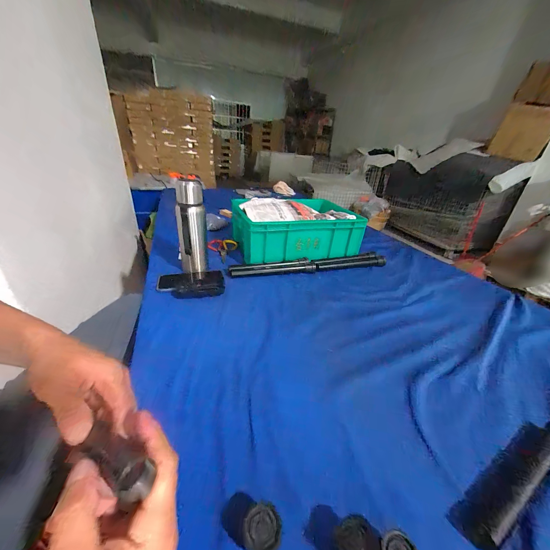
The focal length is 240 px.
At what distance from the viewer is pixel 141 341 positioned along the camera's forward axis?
447mm

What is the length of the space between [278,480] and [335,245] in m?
0.639

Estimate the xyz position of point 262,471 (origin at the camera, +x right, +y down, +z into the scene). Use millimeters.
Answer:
(-15, 240, 291)

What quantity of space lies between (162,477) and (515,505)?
372 mm

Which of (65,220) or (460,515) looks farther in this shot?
(65,220)

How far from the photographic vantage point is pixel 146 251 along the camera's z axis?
4.720 ft

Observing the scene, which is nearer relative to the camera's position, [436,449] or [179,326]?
[436,449]

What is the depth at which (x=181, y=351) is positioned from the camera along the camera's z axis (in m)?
0.438

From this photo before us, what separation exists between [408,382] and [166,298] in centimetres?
51.3

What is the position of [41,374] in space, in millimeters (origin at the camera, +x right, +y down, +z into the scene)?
(-230, 98, 236)

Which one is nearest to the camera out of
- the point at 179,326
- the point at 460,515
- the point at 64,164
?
the point at 460,515

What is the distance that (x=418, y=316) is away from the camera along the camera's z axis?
560 mm

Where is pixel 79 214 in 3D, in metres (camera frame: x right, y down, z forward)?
(-0.962, -0.299, 1.172)

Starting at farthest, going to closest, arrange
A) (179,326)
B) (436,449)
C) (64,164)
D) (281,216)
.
(64,164), (281,216), (179,326), (436,449)

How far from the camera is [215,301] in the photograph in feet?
1.861

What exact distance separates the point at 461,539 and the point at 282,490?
182 mm

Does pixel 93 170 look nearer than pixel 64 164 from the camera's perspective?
No

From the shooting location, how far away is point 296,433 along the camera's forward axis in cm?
33.6

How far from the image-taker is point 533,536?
23.8 centimetres

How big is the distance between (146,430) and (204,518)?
153mm

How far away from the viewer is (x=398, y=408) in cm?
36.2

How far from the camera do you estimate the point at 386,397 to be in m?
0.376

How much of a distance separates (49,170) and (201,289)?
3.413 ft
